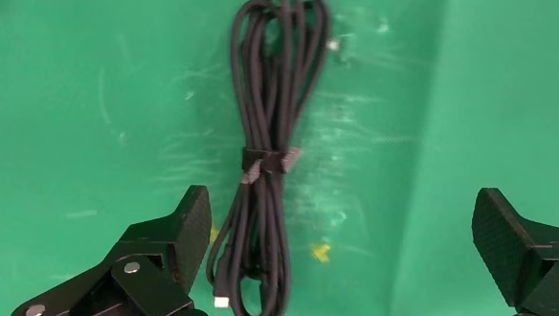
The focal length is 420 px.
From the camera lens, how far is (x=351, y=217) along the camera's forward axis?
0.818 feet

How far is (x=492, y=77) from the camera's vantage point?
0.22 metres

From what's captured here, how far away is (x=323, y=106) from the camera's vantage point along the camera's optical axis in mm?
243

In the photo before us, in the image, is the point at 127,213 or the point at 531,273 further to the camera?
the point at 127,213

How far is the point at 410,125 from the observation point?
234 mm

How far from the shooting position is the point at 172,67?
25.6 cm

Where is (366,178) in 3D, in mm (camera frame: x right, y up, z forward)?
(52, -12, 244)

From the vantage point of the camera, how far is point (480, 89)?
0.736ft

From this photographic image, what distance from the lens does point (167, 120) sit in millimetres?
262

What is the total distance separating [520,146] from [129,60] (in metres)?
0.23

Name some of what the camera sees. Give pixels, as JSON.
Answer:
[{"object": "data cable", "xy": [262, 180]}]

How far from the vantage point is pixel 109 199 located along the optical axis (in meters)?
0.28

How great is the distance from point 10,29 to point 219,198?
160mm

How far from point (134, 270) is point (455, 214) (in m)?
0.19

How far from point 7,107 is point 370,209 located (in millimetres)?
234

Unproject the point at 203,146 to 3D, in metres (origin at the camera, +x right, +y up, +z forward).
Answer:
(-0.046, 0.007, 0.260)
